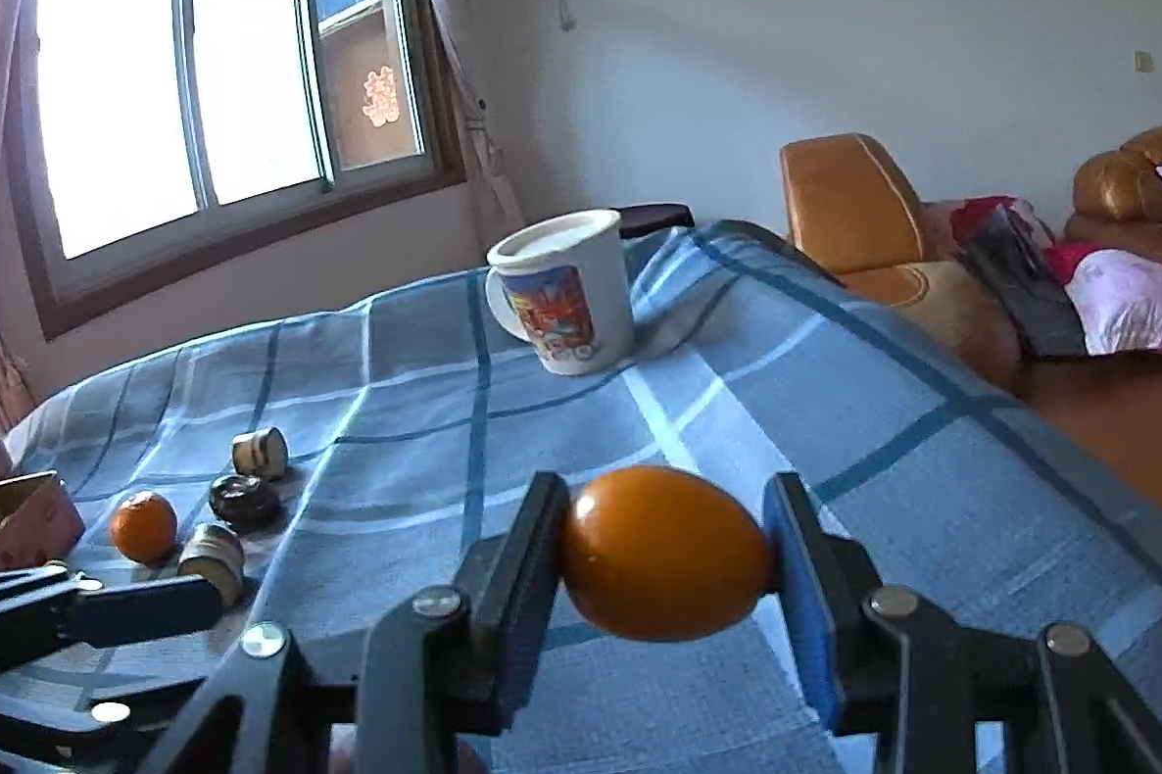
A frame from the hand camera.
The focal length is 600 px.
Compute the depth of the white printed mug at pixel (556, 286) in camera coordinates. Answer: 0.393 m
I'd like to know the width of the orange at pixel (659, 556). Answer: 0.038 m
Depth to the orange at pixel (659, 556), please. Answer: 0.097 m
